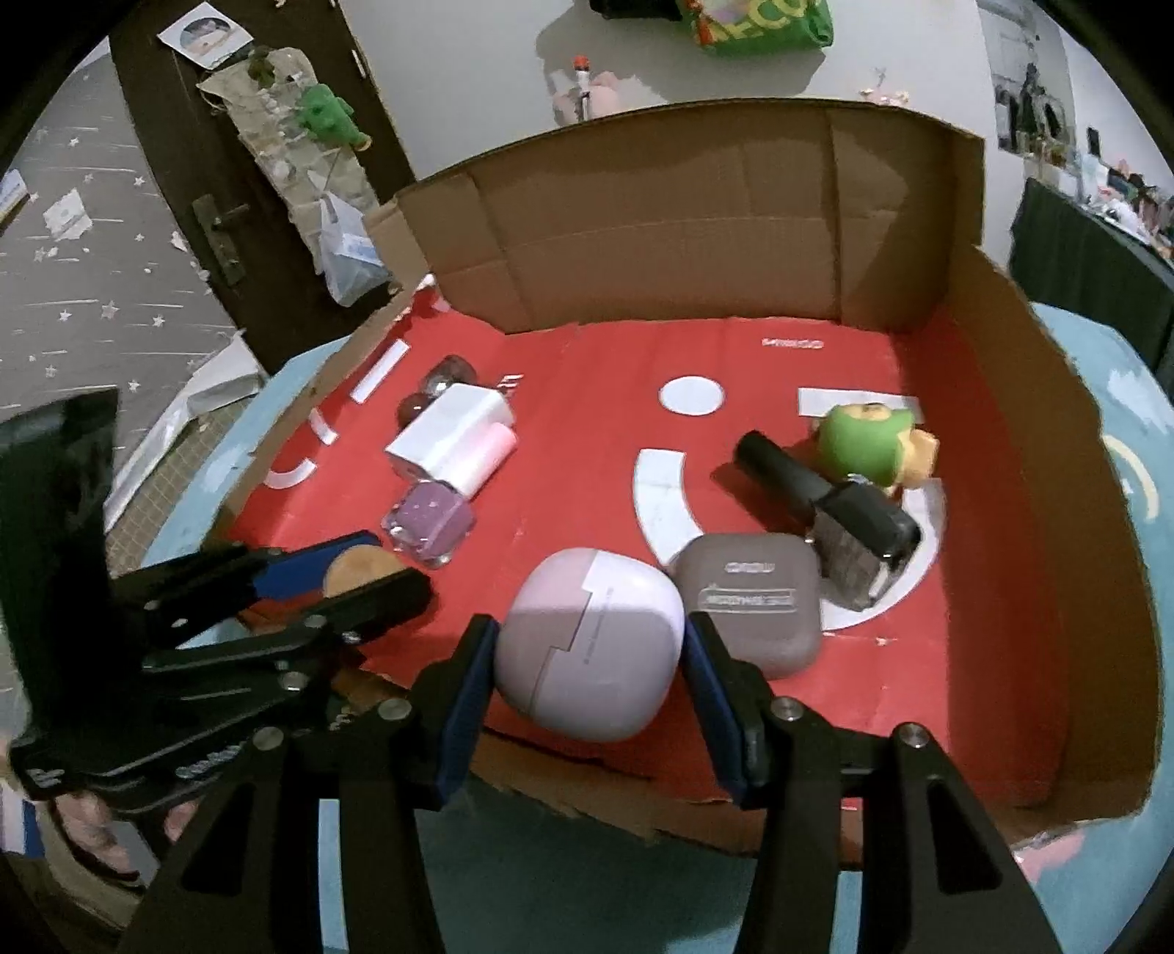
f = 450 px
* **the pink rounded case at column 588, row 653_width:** 1.8in.
